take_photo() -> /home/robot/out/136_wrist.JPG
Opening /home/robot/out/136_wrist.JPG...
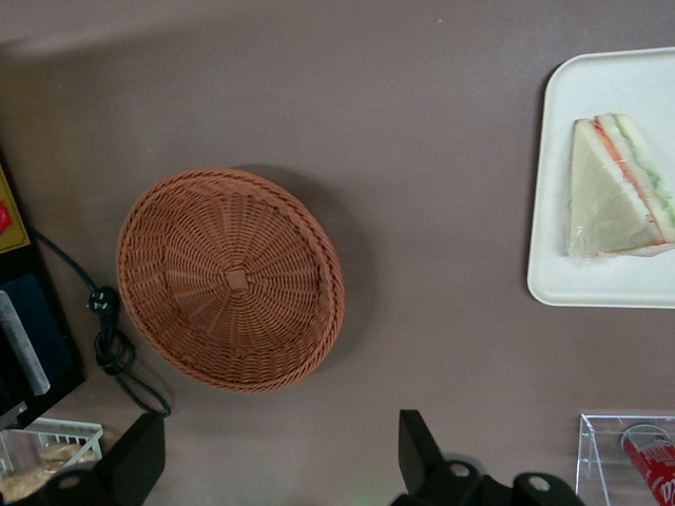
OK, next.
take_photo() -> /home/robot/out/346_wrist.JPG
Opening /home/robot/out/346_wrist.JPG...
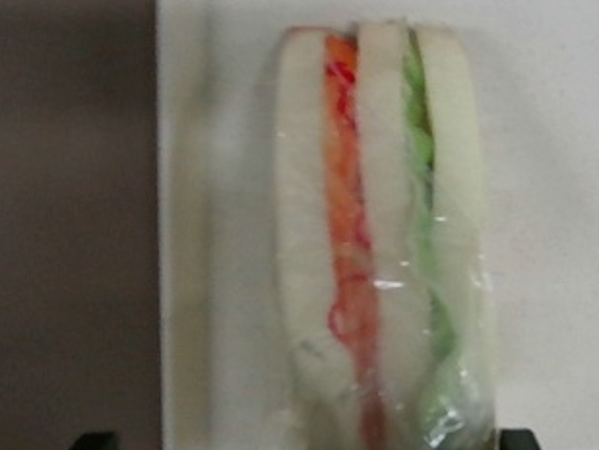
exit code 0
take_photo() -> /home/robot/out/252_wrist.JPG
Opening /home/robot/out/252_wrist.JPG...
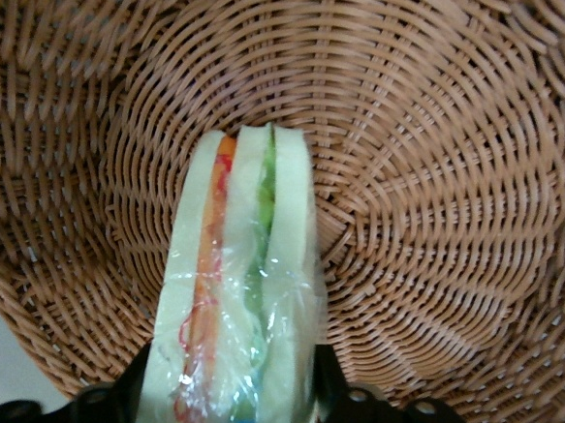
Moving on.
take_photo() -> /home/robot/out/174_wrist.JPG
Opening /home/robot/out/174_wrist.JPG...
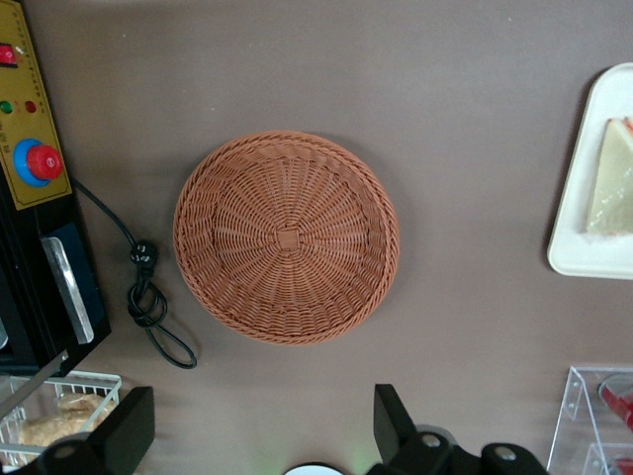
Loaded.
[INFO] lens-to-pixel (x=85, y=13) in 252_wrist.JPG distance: 0.143 meters.
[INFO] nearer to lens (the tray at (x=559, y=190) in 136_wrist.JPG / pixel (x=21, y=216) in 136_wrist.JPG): The tray at (x=559, y=190) in 136_wrist.JPG.
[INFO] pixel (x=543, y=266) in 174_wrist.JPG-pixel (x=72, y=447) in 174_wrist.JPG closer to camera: Pixel (x=72, y=447) in 174_wrist.JPG.
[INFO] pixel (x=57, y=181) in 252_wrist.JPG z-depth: 0.177 meters.
